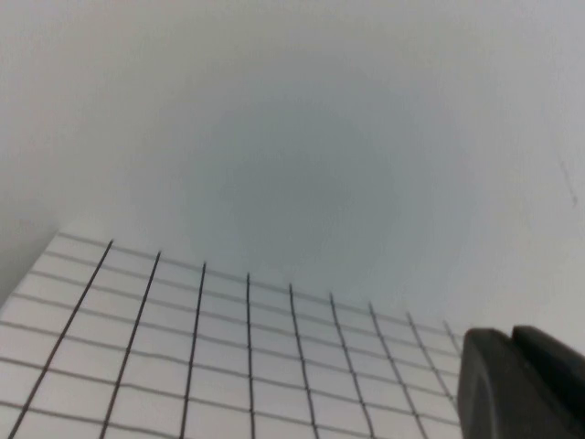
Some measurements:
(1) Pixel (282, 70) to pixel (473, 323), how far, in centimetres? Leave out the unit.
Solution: 26.7
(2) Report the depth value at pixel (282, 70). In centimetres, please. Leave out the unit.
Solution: 34.1
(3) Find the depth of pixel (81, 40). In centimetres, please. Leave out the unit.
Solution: 32.0
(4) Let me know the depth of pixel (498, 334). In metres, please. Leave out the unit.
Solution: 0.105
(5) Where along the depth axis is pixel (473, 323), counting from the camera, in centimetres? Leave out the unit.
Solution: 46.4
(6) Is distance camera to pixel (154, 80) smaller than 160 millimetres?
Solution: No
